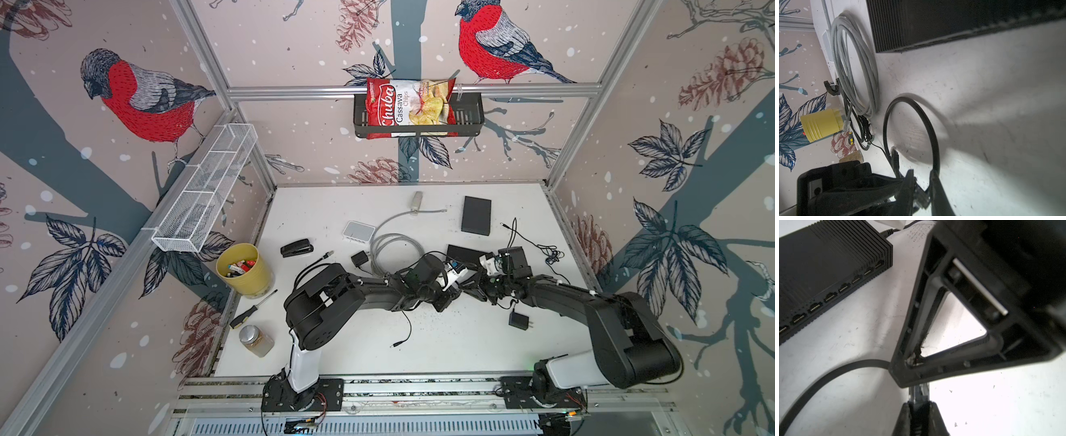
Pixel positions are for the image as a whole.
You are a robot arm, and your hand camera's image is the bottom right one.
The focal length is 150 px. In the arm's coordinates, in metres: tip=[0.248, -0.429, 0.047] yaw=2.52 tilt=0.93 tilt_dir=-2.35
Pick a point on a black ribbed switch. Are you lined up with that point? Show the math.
Black ribbed switch: pixel (801, 276)
Going straight down, the gripper lands at: (917, 410)
Gap right in the picture ≈ -0.096 m
Gap up in the picture ≈ 0.093 m
Picture right, in the arm's axes = (cos(yaw), sin(yaw)) = (cos(2.52), sin(2.52)) = (-0.813, 0.582)
Picture up, in the arm's axes = (-sin(yaw), cos(yaw)) = (-0.582, -0.813)
Move = gap right * picture right + gap up * picture up = -0.096 * (-0.813, 0.582) + 0.093 * (-0.582, -0.813) = (0.024, -0.131) m
Target = tip + move = (0.248, -0.429) + (0.024, -0.131) = (0.272, -0.560) m
Distance to move = sqrt(0.024^2 + (-0.131)^2) = 0.133 m
Lined up (within 0.02 m)? 0.133 >= 0.02, so no
